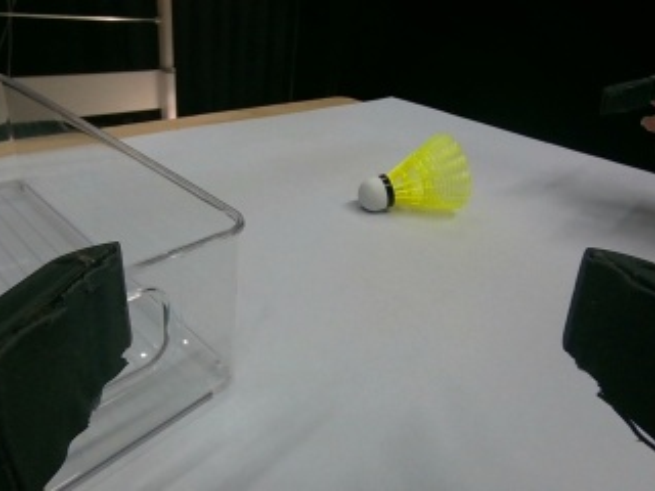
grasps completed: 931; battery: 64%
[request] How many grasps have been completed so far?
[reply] 931 grasps have been completed so far.
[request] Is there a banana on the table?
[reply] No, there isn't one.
[request] From the camera, how far is the point at [279, 185]? I need it in centimeters. Roughly is fine. Format: JSON
[reply] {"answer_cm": 37}
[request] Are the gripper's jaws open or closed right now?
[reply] The gripper is open, with a wide gap between its two jaws.
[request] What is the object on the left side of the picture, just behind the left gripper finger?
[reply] A clear plastic container
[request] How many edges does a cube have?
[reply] A cube has 12 edges.
[request] Which sits in front relative to the camera, the shuttlecock @ [418, 179] or the point at [355, 297]? Format: JSON
[reply] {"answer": "point at [355, 297]"}
